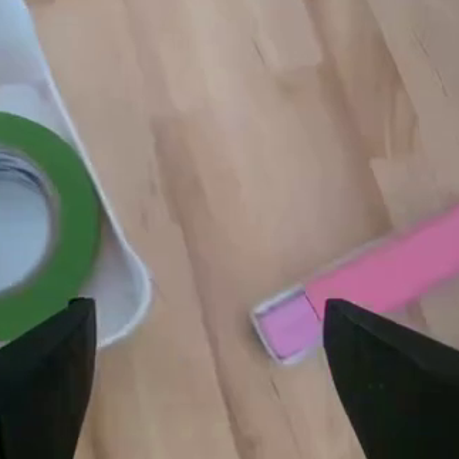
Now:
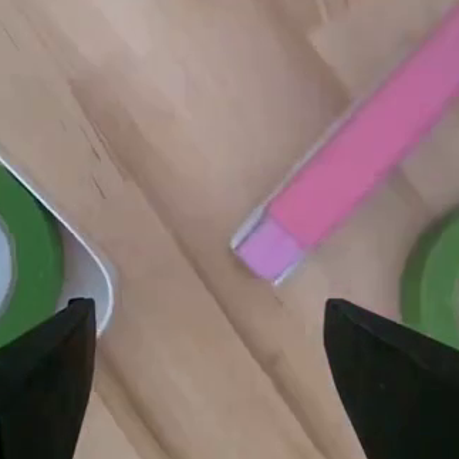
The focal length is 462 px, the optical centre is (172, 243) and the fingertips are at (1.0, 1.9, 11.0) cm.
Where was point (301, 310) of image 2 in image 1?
[294, 407]
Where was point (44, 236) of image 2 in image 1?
[90, 231]
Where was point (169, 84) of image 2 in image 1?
[239, 155]
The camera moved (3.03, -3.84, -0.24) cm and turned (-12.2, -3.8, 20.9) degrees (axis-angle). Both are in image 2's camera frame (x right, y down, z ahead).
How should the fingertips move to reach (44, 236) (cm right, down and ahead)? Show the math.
Match in image 1: (90, 231)
Lens distortion: small
With the camera's turn undone = (90, 231) rotated by (12.2, 3.8, -20.9) degrees = (102, 159)
Disparity in y = 159 - 236 = -77 px
Pixels from centre = 159 - 243 = -84 px
Depth = (focal length * move down - pixels from centre * move ahead) / disparity = (462 * (-3.84) - (-84) * (-0.24)) / (-77) = (-1774.08 - 20.16) / (-77) = -1794.24 / (-77) = 23.3 cm
Right of the camera = (x - centre x) * depth / focal length = (44 - 172) * 23.3 / 462 = -6.5 cm
Down from the camera = (y - centre y) * depth / focal length = (236 - 243) * 23.3 / 462 = -0.4 cm
From the fingertips = (right, down, depth) - fingertips = (-6.5, -0.4, 23.3) - (1.0, 1.9, 11.0) = (-7.5, -2.3, 12.3) cm
Between the fingers? no
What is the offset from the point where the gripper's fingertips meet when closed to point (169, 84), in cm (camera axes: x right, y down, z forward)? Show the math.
Match in image 1: (239, 155)
Lens distortion: small
With the camera's turn undone = (239, 155) rotated by (12.2, 3.8, -20.9) degrees = (218, 22)
Disparity in y = 22 - 84 = -62 px
Pixels from centre = 22 - 243 = -221 px
Depth = (focal length * move down - pixels from centre * move ahead) / disparity = (462 * (-3.84) - (-221) * (-0.24)) / (-62) = (-1774.08 - 53.04) / (-62) = -1827.12 / (-62) = 29.5 cm
Right of the camera = (x - centre x) * depth / focal length = (169 - 172) * 29.5 / 462 = -0.2 cm
Down from the camera = (y - centre y) * depth / focal length = (84 - 243) * 29.5 / 462 = -10.2 cm
From the fingertips = (right, down, depth) - fingertips = (-0.2, -10.2, 29.5) - (1.0, 1.9, 11.0) = (-1.2, -12.1, 18.5) cm
Between the fingers? no
